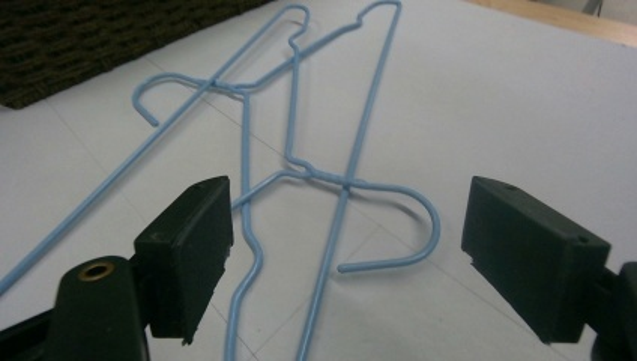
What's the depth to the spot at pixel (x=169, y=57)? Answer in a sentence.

Seen from the camera, the spot at pixel (x=169, y=57) lies at a depth of 31.4 cm.

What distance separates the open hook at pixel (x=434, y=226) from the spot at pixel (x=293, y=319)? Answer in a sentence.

As the crow flies, the open hook at pixel (x=434, y=226) to the spot at pixel (x=293, y=319) is 8.9 cm.

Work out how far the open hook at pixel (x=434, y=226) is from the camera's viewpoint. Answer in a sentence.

The depth of the open hook at pixel (x=434, y=226) is 17.9 cm.

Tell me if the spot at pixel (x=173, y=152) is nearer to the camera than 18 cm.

no

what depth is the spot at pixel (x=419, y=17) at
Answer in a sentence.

Relative to the camera, the spot at pixel (x=419, y=17) sits at a depth of 34.4 cm.

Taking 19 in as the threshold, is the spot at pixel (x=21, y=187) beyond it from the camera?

no

